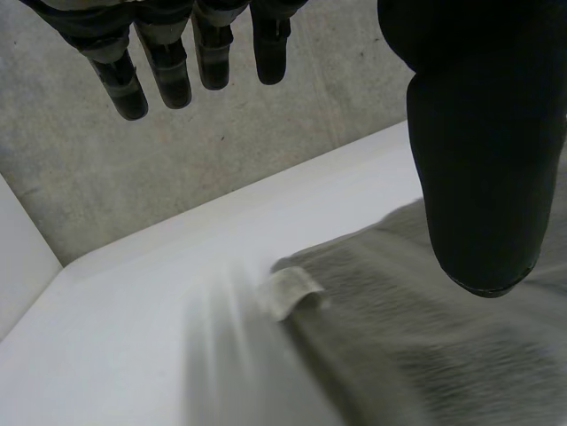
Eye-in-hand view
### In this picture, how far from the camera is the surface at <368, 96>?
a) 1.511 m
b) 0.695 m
b) 0.695 m

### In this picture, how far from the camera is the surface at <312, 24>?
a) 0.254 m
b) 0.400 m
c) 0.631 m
c) 0.631 m

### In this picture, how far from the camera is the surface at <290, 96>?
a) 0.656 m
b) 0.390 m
a) 0.656 m

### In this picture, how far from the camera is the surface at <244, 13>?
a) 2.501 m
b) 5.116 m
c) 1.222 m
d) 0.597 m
d) 0.597 m

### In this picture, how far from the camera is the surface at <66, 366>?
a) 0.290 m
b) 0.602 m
a) 0.290 m

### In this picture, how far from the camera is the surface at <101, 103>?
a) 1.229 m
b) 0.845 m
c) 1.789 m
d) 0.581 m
d) 0.581 m

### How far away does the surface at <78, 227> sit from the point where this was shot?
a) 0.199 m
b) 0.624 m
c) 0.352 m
b) 0.624 m

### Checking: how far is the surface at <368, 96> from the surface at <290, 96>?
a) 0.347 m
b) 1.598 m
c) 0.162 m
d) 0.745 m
c) 0.162 m

